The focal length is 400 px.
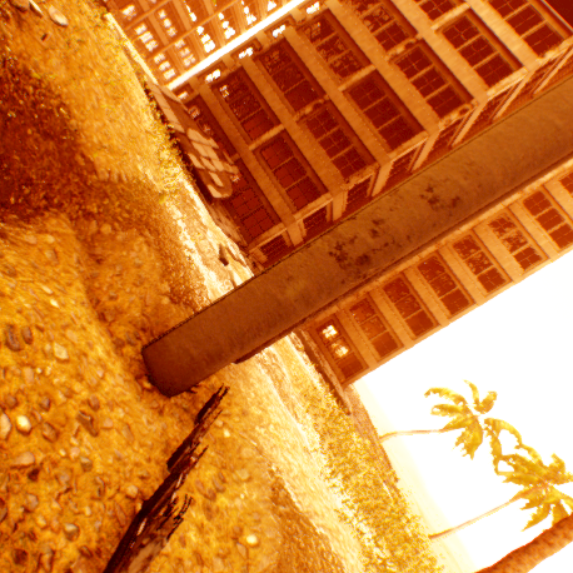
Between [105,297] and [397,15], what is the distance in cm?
2363

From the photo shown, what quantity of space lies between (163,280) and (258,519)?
5.43m

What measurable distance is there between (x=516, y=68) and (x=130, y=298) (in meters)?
23.5

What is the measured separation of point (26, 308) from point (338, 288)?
5211 mm

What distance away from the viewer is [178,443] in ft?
24.9

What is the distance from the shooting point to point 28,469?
4.39 metres

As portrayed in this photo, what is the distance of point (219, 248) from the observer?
1516cm

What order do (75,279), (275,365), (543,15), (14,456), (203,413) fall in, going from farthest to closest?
1. (543,15)
2. (275,365)
3. (203,413)
4. (75,279)
5. (14,456)

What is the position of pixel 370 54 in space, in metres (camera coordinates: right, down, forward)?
(4.70, -13.13, 22.28)

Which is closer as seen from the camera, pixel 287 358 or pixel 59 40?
pixel 59 40

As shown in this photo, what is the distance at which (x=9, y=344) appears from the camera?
16.0 ft

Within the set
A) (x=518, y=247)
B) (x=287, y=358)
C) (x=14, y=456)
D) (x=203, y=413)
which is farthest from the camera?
(x=518, y=247)

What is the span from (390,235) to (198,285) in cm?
554

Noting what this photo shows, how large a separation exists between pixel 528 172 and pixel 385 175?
17.2 m

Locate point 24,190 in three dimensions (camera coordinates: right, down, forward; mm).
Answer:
(-4638, -1695, 6697)

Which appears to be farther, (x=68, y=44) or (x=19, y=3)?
(x=68, y=44)

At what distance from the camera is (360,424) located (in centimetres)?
2509

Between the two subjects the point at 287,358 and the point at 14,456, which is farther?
the point at 287,358

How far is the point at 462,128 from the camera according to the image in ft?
78.6

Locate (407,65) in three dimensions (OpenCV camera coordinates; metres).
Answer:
(7.67, -14.22, 25.54)

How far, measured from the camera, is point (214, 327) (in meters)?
7.79

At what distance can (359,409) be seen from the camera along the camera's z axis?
3410 cm

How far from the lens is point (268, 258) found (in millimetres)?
26549
